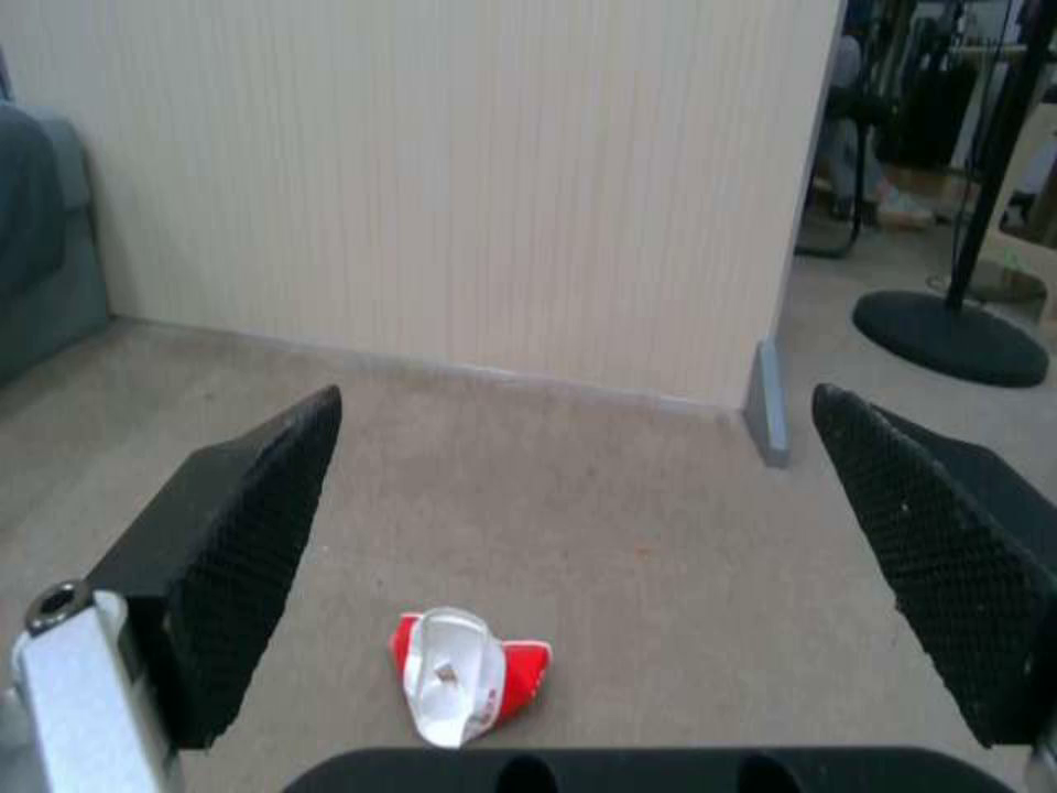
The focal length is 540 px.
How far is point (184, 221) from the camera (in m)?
1.01
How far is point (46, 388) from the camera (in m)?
0.89
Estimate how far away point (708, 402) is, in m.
1.01
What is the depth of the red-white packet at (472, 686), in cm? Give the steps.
Actual span ≈ 13.6 cm
Edges: (393, 655), (526, 708)
Apparent span = √((526 - 393)² + (708 - 655)²) = 143 px
Depth = focal length · actual span / apparent span = 540 · 13.6 / 143 = 51.4 cm
